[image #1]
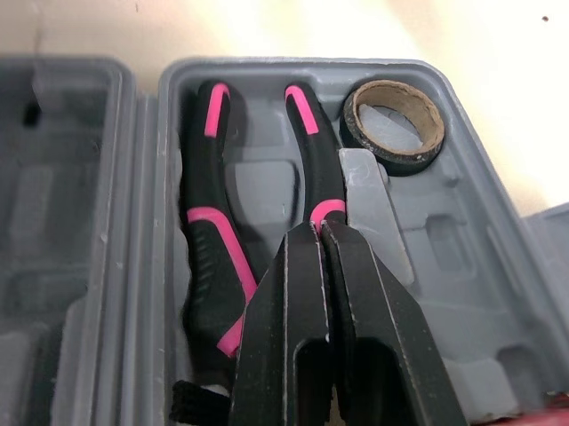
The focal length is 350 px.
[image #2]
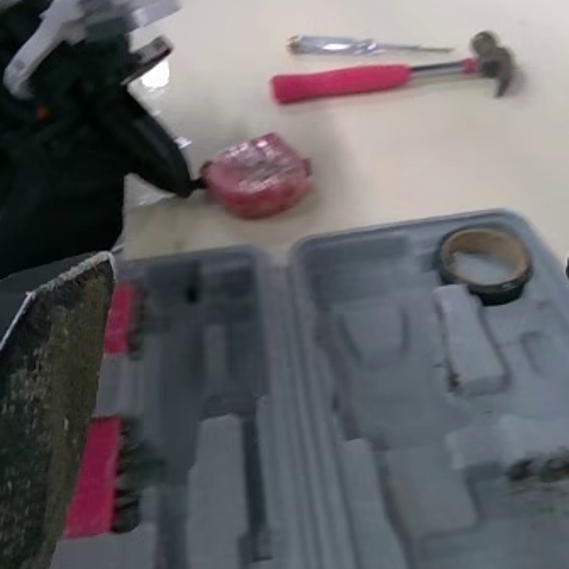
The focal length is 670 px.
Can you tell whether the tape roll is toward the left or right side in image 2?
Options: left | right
right
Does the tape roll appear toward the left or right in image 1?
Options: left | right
right
